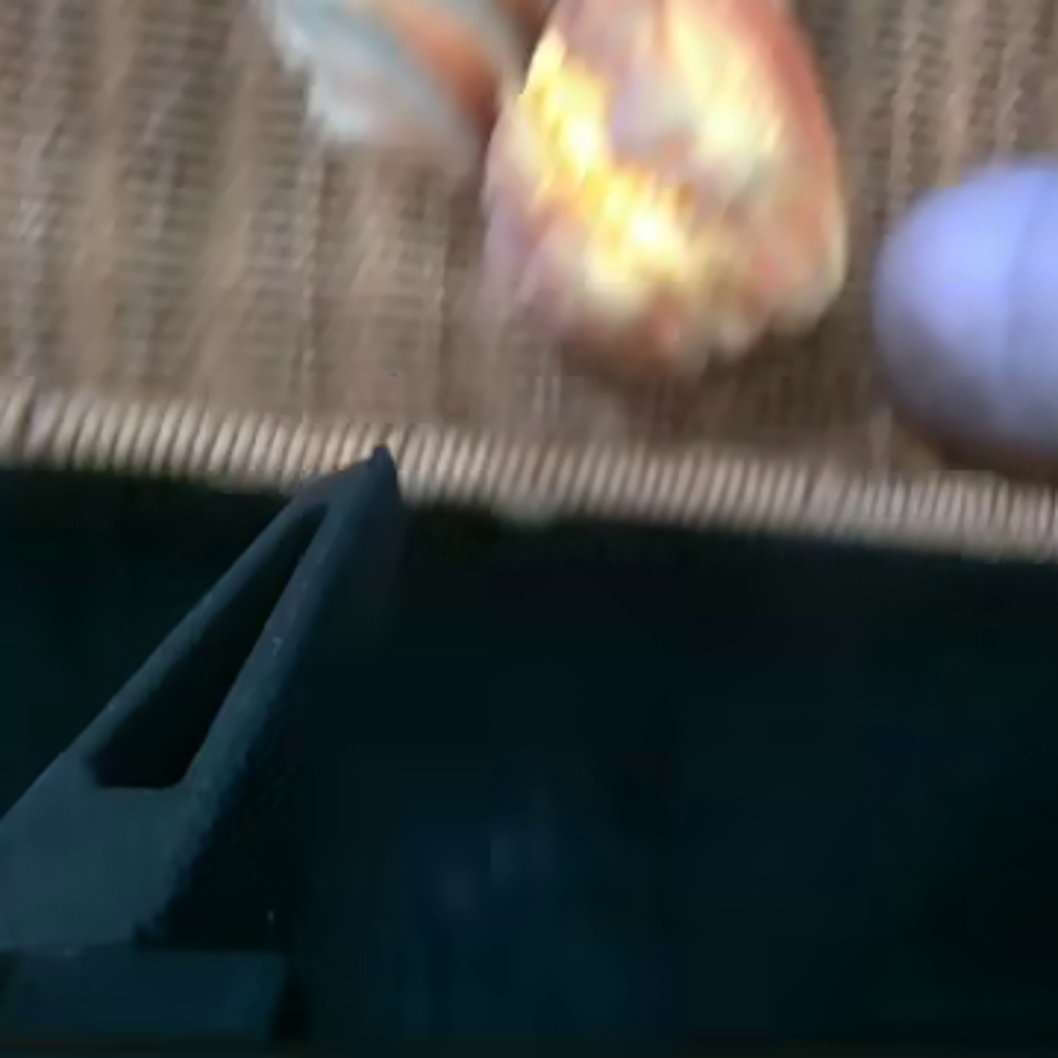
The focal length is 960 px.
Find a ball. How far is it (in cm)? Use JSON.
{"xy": [1035, 277], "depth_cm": 19.3}
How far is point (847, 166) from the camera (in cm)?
24.1
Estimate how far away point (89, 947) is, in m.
0.064
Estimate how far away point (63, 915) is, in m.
0.066
